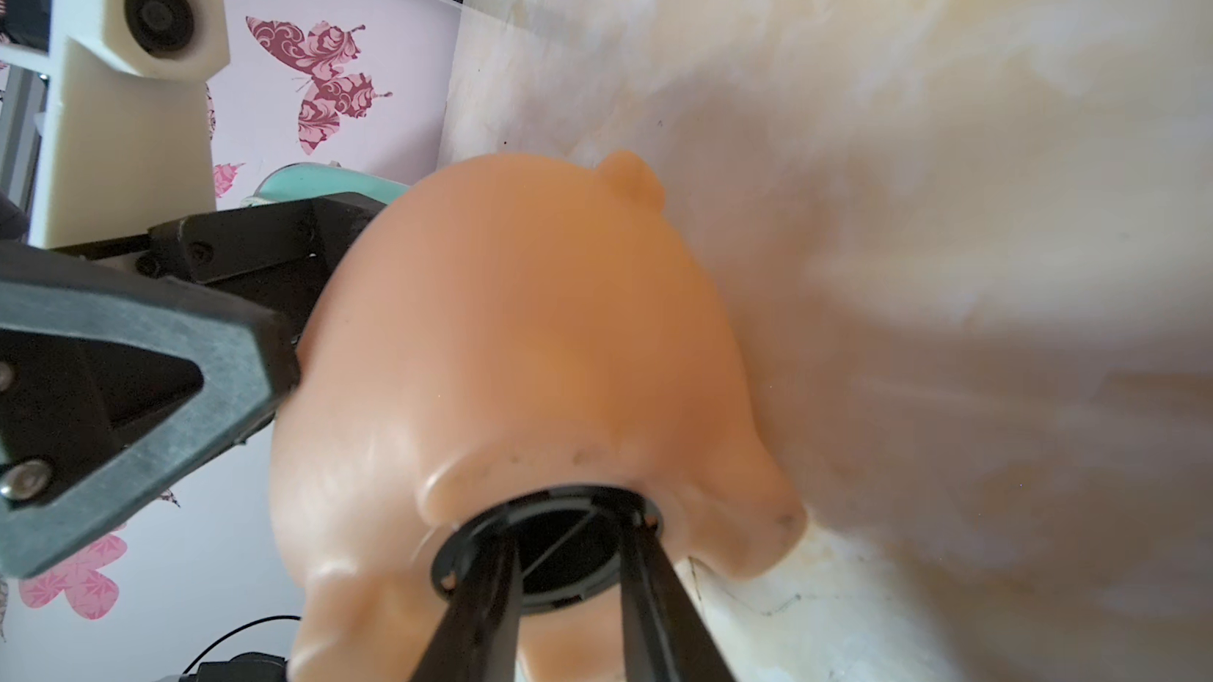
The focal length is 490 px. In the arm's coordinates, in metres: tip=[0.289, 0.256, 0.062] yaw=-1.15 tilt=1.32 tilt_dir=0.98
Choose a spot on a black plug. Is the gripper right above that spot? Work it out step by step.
Black plug: pixel (558, 542)
Going straight down, the gripper lands at: (570, 561)
Offset right in the image: about 0.006 m (as if seen from straight overhead; perspective puts the point's pixel left of the landing spot)
Offset up in the image: about 0.003 m
Image right, in the arm's axes = (cos(yaw), sin(yaw)) = (cos(-1.15), sin(-1.15)) = (0.408, -0.913)
Image up, in the arm's axes = (-sin(yaw), cos(yaw)) = (0.913, 0.408)
Move = offset right * image right + offset up * image up = 0.006 * (0.408, -0.913) + 0.003 * (0.913, 0.408) = (0.005, -0.004) m
Goal = tip + move = (0.289, 0.256) + (0.005, -0.004) = (0.294, 0.252) m
Length of the move = sqrt(0.005^2 + (-0.004)^2) = 0.006 m
Lined up (within 0.02 m)? 0.006 < 0.02, so yes
